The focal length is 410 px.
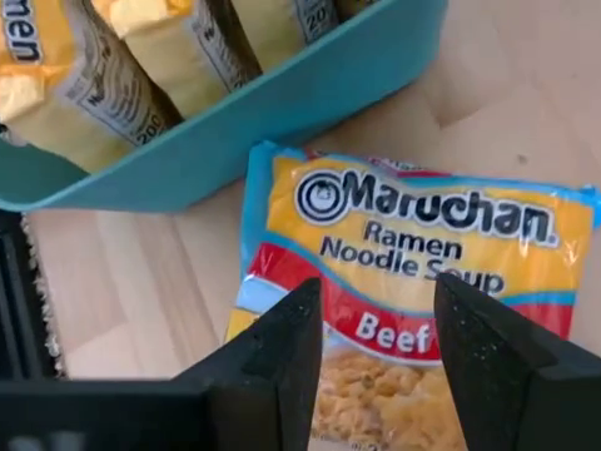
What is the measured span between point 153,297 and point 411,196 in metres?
0.15

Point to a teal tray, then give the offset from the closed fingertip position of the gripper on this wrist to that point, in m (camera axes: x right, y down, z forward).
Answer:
(253, 125), offset (-0.038, -0.056, 0.047)

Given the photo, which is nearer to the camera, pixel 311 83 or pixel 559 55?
pixel 311 83

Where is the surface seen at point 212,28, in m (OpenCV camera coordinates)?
(-0.025, -0.057, 0.121)

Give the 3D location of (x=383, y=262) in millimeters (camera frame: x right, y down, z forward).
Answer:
(31, 14, 149)

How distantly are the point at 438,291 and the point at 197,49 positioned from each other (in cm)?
9.5

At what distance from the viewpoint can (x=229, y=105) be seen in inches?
5.27

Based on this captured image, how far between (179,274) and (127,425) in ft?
0.62

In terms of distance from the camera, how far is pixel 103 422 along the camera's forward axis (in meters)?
0.04

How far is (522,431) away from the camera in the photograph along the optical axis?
0.203ft

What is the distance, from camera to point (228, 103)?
0.13 meters

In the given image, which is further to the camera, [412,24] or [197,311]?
[197,311]

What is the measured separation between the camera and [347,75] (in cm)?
14.8

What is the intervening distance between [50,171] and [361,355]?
0.15 m

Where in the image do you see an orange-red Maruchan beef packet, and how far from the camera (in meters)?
(427, 238), 0.147 meters

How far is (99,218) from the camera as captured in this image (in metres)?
0.25

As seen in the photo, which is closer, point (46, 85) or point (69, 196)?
point (46, 85)

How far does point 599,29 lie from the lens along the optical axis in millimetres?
163

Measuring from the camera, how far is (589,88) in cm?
16.1
